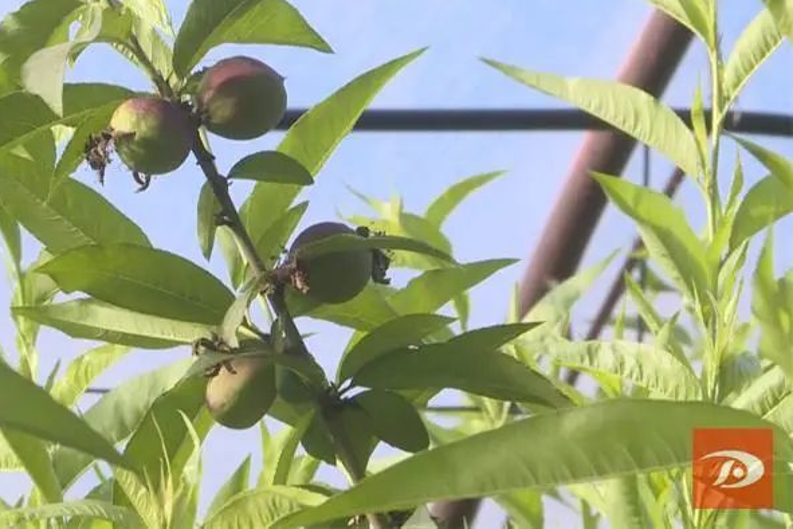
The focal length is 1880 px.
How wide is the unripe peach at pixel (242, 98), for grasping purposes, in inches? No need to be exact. 1in
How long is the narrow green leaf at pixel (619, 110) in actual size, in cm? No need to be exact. 9cm
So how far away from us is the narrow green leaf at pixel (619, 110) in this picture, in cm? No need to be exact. 77cm
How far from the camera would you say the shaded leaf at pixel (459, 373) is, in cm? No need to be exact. 59cm
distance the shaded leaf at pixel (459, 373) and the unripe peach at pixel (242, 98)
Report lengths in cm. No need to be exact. 11cm
